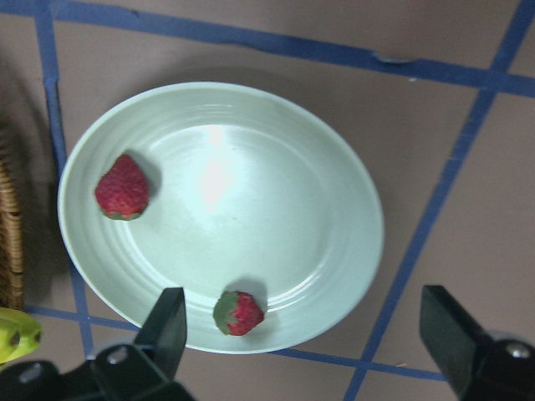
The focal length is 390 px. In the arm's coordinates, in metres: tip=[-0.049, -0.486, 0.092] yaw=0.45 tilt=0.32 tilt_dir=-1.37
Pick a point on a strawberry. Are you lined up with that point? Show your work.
Strawberry: pixel (236, 311)
Where the gripper would land: (307, 191)
Error right in the image ≈ -0.047 m
Error up in the image ≈ -0.085 m
Image right, in the arm's axes = (cos(yaw), sin(yaw)) = (cos(0.45), sin(0.45)) = (0.900, 0.435)
Image up, in the arm's axes = (-sin(yaw), cos(yaw)) = (-0.435, 0.900)
Move = error right * image right + error up * image up = -0.047 * (0.900, 0.435) + (-0.085) * (-0.435, 0.900) = (-0.005, -0.097) m
Goal = tip + move = (-0.049, -0.486) + (-0.005, -0.097) = (-0.054, -0.583) m
Distance to move = sqrt((-0.005)^2 + (-0.097)^2) = 0.097 m
Lined up (within 0.02 m)? 0.097 >= 0.02, so no
